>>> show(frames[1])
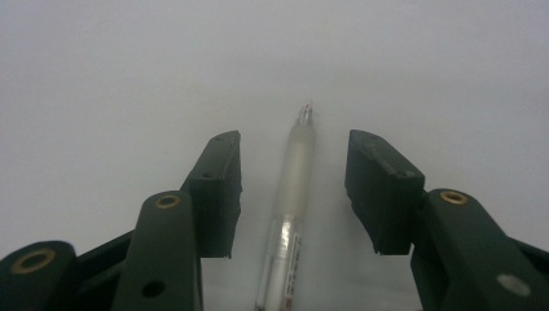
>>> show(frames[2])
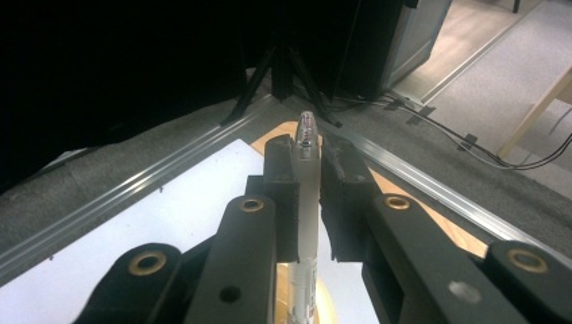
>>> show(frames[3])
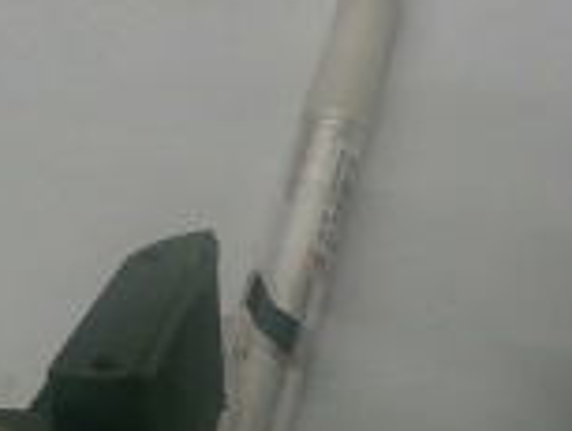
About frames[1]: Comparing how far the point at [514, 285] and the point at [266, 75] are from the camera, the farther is the point at [266, 75].
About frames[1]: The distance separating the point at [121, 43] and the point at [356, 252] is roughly 17.4 cm.
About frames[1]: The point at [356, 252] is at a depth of 10.5 cm.
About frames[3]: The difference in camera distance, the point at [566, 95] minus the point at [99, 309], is 6.3 cm.
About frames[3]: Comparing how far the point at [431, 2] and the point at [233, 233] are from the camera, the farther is the point at [431, 2].
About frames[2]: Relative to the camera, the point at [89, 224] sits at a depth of 108.2 cm.
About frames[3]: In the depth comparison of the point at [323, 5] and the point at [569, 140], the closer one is the point at [569, 140].
